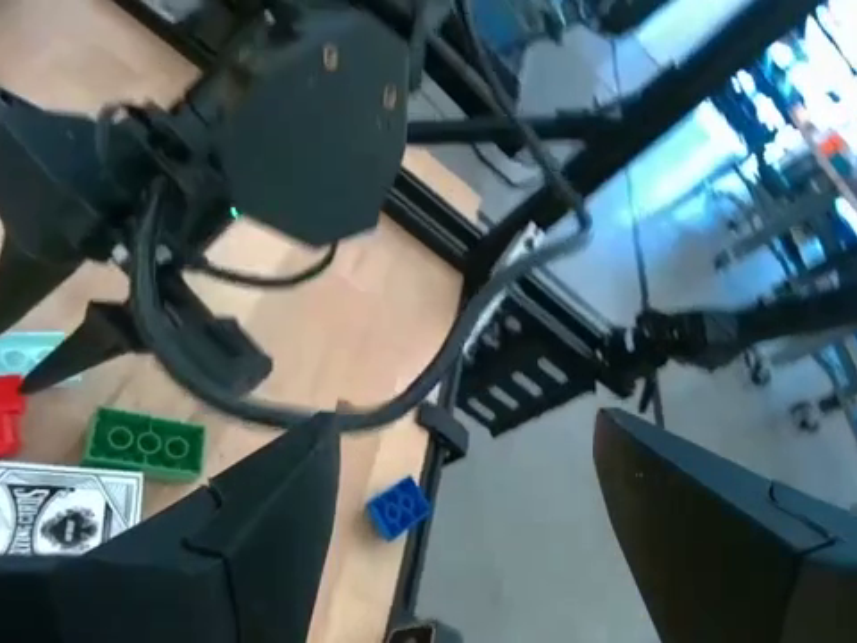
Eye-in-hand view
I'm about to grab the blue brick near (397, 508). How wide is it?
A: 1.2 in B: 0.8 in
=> A: 1.2 in
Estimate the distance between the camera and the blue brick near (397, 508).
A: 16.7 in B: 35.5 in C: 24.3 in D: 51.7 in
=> A: 16.7 in
